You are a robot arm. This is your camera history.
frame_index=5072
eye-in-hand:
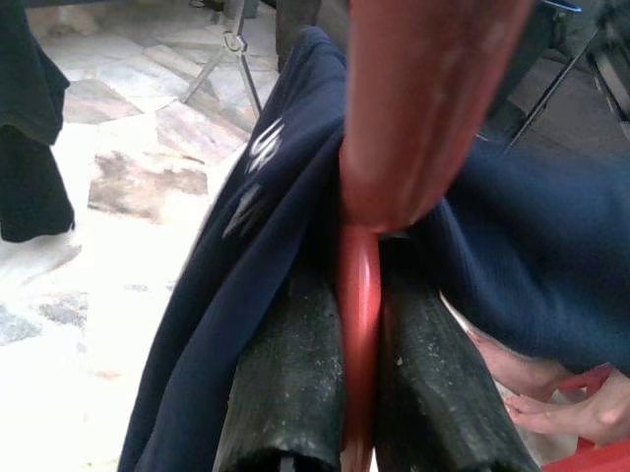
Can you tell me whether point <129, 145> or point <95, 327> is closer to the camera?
point <95, 327>

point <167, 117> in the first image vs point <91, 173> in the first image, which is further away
point <167, 117> in the first image

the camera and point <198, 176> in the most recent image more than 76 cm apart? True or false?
true

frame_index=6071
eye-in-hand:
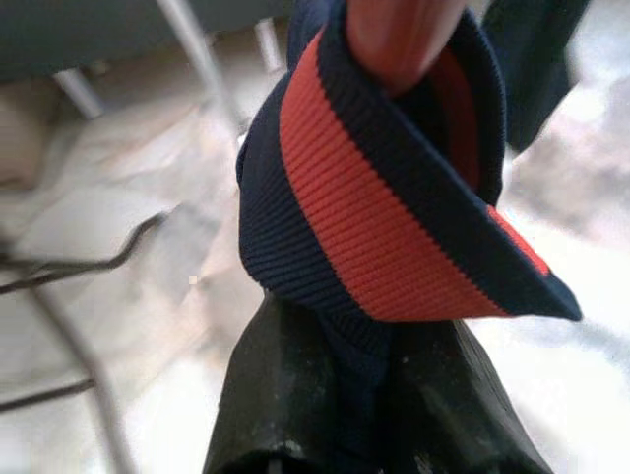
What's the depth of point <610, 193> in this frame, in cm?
81.5 cm

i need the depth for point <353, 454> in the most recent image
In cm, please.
6.2 cm

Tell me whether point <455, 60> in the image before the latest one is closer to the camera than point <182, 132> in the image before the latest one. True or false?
true

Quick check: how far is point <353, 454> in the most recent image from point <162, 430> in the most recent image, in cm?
74.7 cm

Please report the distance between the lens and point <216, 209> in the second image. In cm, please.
90.7 cm

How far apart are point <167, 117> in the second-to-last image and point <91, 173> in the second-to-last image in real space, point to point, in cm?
35.0 cm

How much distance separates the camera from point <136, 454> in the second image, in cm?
67.7 cm

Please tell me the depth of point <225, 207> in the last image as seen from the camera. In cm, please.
90.6 cm

